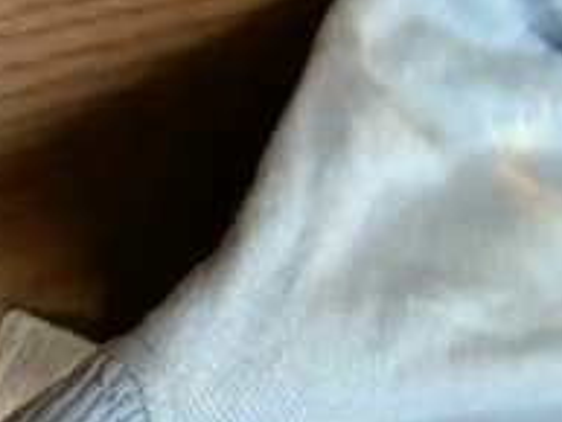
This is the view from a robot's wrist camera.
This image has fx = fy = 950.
The spot at (449, 208) has a depth from the camera of 22.4 cm.
The distance from the camera to the spot at (216, 88) is 19.0 cm.
From the lens, the spot at (199, 103) is about 18.8 cm away.
The spot at (429, 18) appears at a camera distance of 21.4 cm.
The Euclidean distance from the spot at (123, 248) to the spot at (429, 18) measures 8.2 cm.
In the real scene, the spot at (199, 103) and the spot at (219, 114) are separated by 0.6 cm, point to point.
In camera coordinates, the spot at (315, 315) has a depth of 20.3 cm.
